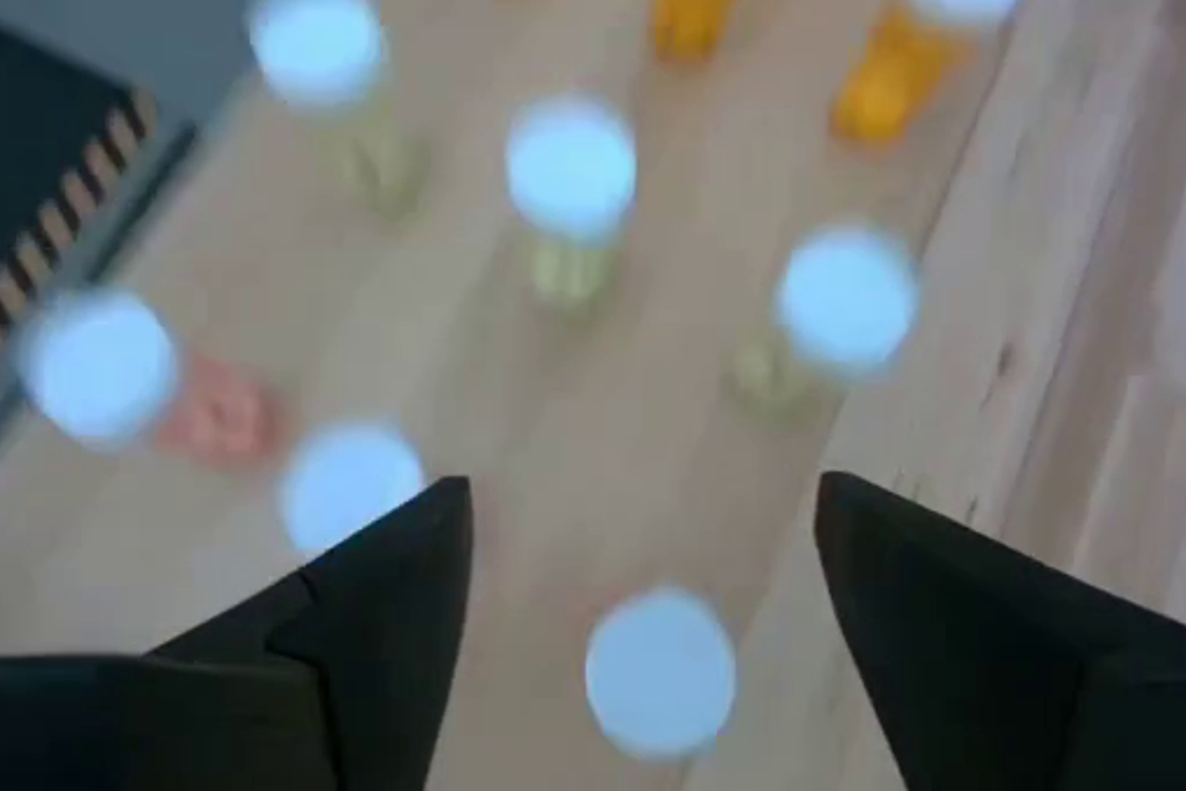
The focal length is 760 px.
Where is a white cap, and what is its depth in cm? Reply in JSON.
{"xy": [661, 668], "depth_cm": 13.0}
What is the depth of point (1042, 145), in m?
0.391
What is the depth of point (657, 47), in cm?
22.8
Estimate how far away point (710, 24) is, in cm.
21.9
